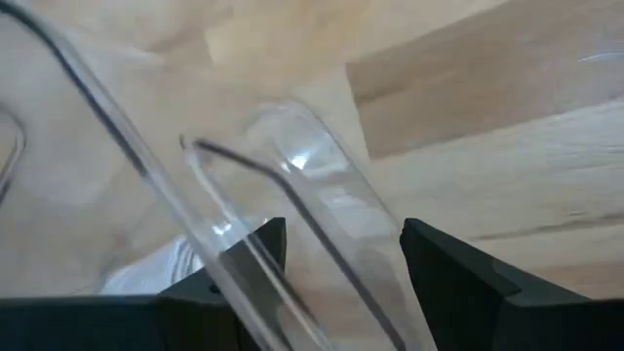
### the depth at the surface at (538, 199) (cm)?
Close to 12.1 centimeters.

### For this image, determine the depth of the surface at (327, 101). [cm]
14.4 centimeters from the camera.

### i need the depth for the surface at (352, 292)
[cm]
Roughly 15.1 centimeters.

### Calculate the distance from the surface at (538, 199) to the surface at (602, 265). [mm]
Around 33 millimeters, point to point.

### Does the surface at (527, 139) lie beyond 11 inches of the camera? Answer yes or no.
No.

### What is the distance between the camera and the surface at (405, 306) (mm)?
That's 146 millimeters.

